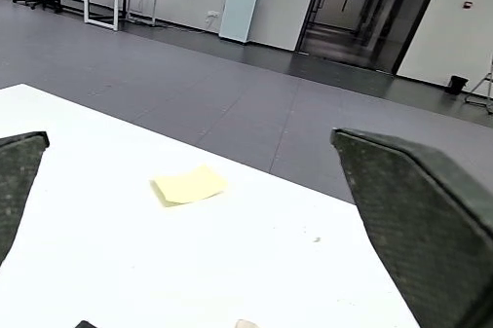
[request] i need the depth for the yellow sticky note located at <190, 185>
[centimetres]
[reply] 41.9 cm
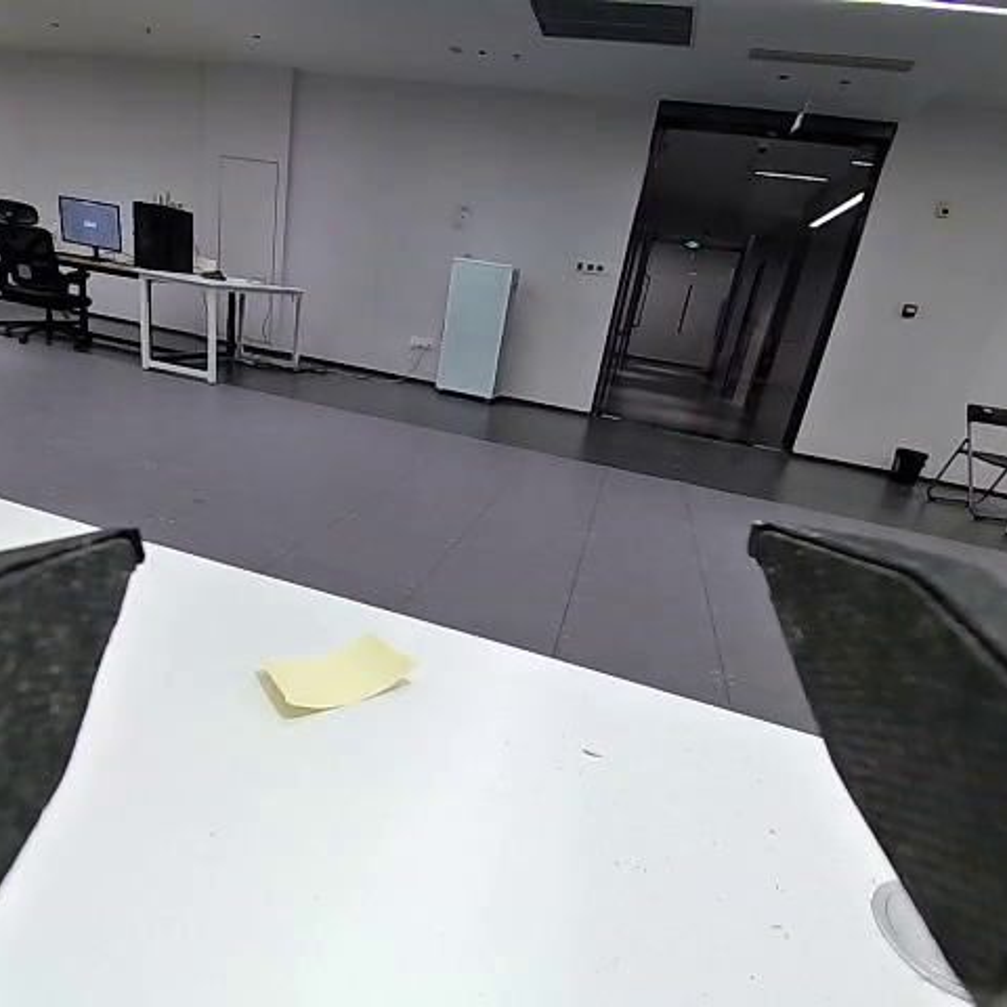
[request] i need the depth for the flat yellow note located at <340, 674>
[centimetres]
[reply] 45.0 cm
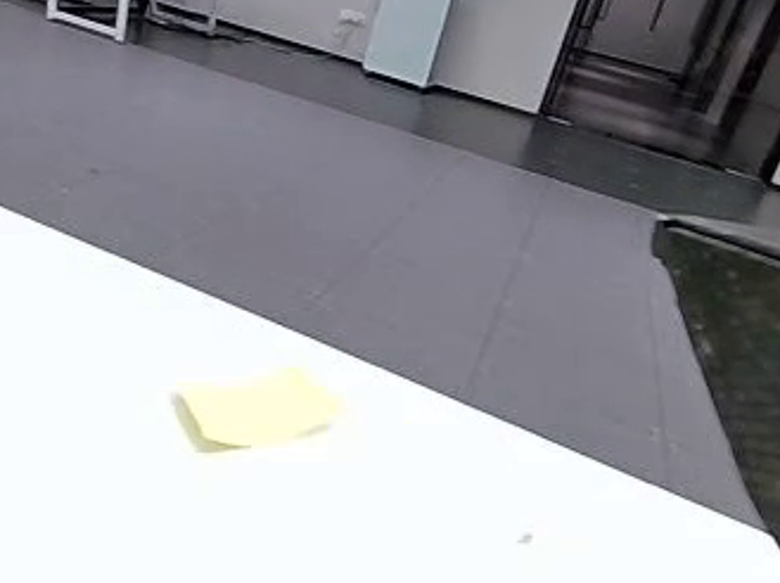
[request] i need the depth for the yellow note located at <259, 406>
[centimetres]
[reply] 41.7 cm
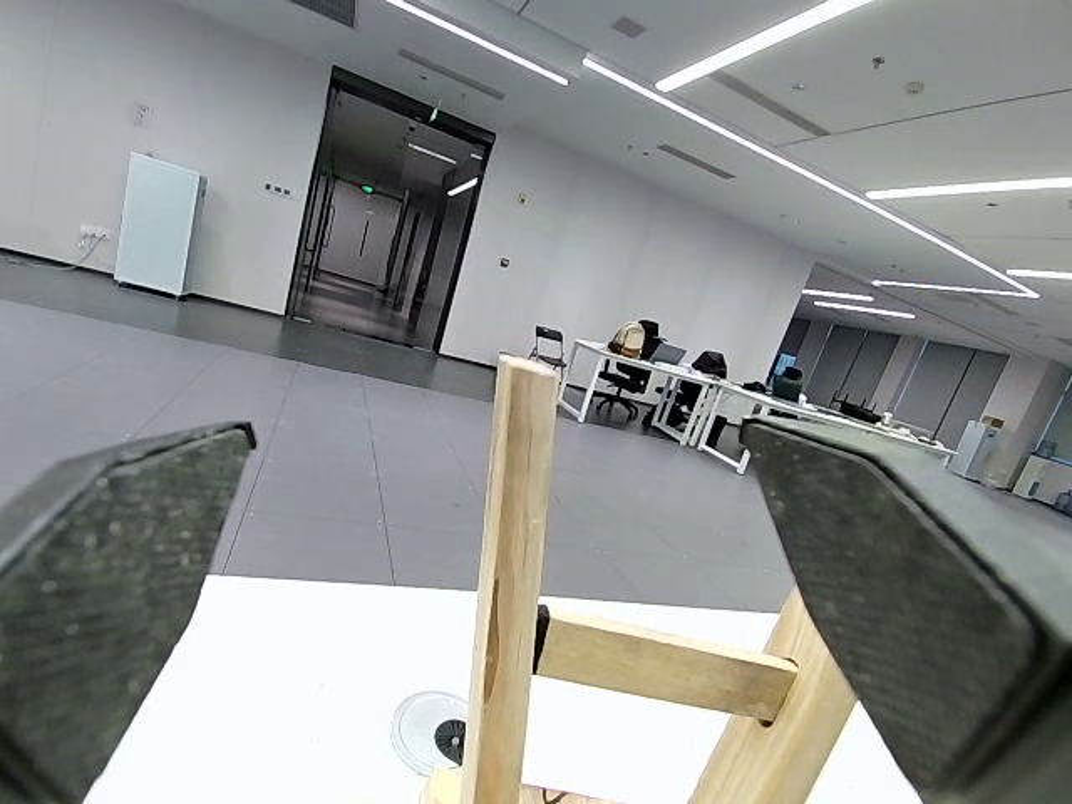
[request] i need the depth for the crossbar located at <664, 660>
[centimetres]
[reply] 21.5 cm
